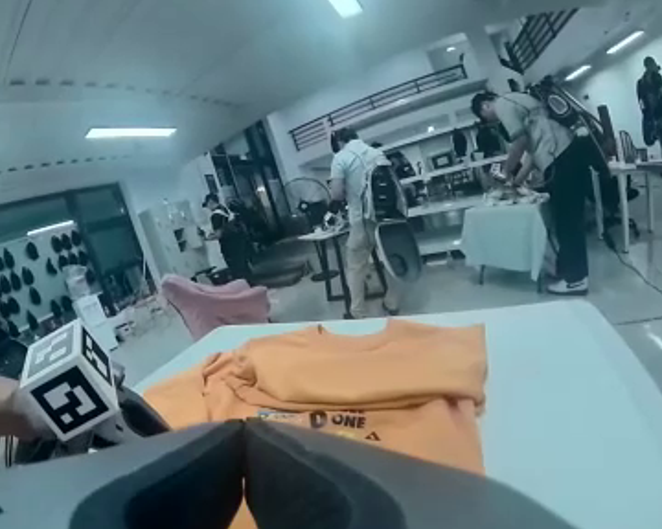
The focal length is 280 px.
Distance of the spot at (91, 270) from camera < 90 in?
no
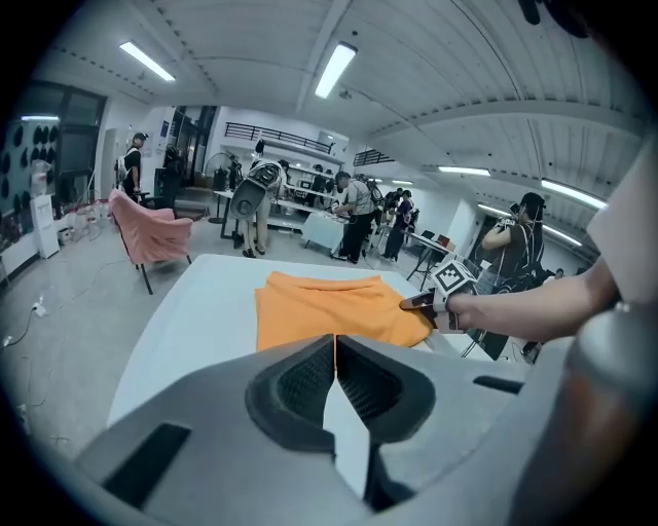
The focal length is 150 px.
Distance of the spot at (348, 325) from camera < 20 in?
yes
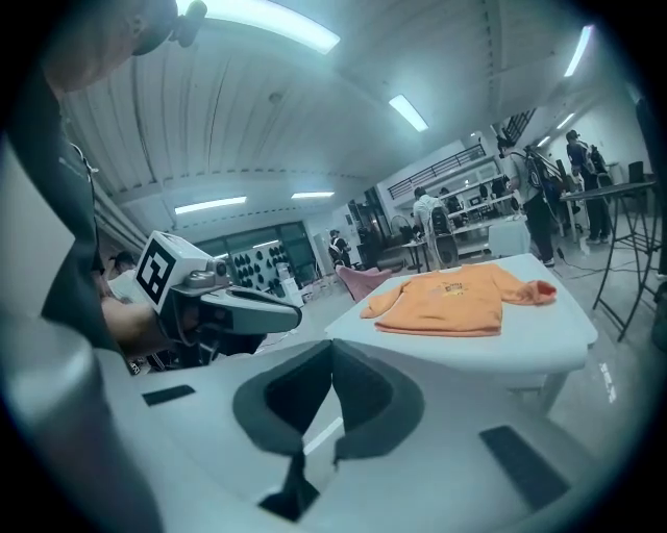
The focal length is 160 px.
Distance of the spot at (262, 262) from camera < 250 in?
yes
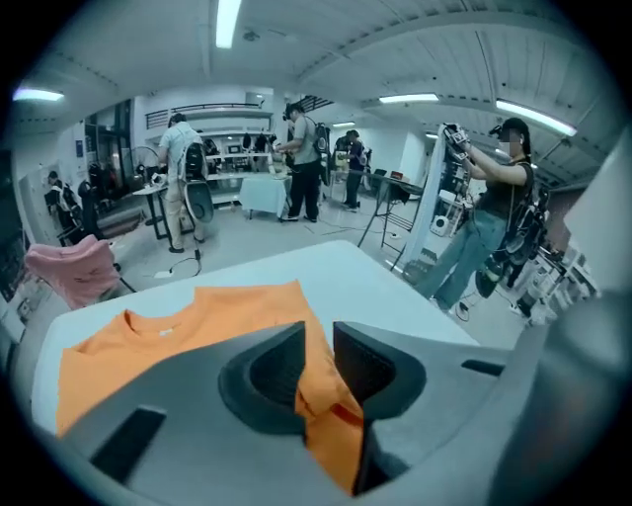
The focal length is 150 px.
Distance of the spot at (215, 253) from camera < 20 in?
no
